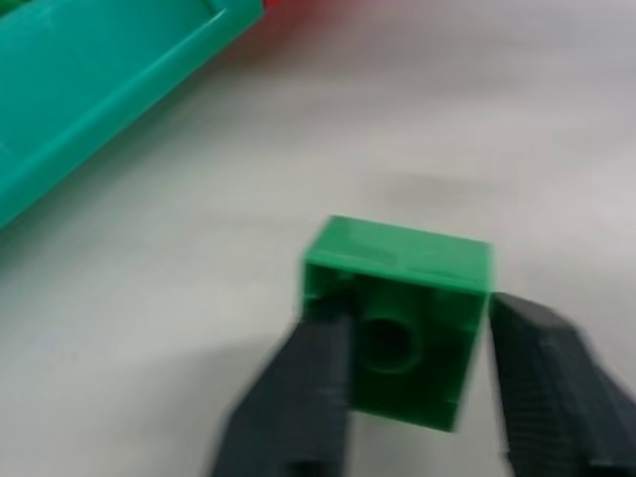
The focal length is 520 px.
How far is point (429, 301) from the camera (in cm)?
8.9
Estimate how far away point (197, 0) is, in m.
0.119
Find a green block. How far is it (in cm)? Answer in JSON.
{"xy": [418, 284], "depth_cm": 8.7}
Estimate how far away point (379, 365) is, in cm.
9.1
